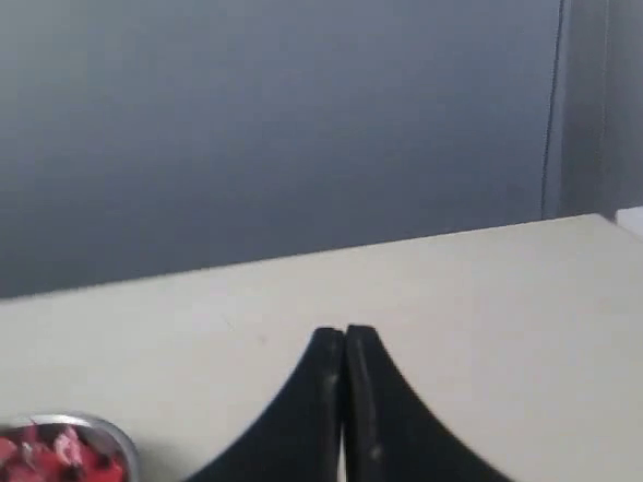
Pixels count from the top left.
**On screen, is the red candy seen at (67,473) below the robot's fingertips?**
Yes.

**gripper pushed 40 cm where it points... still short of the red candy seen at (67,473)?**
No

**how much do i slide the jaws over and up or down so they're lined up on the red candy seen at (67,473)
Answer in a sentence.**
Move the gripper 19.2 cm to the left and 22.5 cm down.

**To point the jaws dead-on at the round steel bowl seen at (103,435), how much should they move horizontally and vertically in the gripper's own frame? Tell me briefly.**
It's 17.5 cm to the left and 21.3 cm down.

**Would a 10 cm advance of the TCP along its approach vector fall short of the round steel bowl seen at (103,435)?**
Yes

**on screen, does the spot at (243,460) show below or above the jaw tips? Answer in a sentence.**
The spot at (243,460) appears below the jaw tips in the photo.

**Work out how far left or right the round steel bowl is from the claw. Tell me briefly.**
Close to 17.5 cm to the left.

